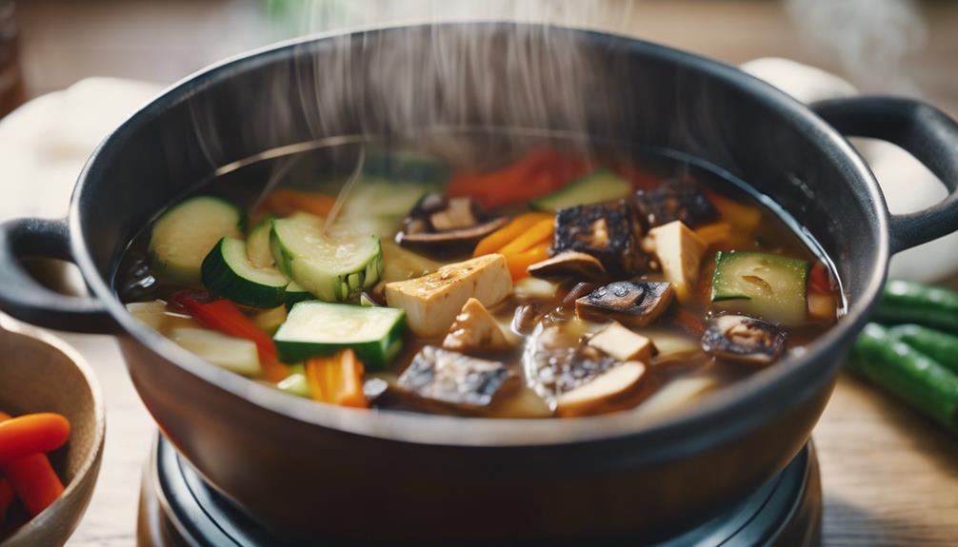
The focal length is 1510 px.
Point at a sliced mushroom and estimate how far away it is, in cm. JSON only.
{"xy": [455, 379], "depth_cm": 45.4}
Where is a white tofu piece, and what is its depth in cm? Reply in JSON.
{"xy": [449, 293], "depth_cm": 49.2}
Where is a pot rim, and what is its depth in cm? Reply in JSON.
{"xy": [448, 428], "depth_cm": 38.4}
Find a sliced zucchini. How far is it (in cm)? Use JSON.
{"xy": [341, 332], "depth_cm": 48.0}
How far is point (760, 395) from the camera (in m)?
0.394
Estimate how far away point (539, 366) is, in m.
0.474
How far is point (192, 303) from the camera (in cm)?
50.8
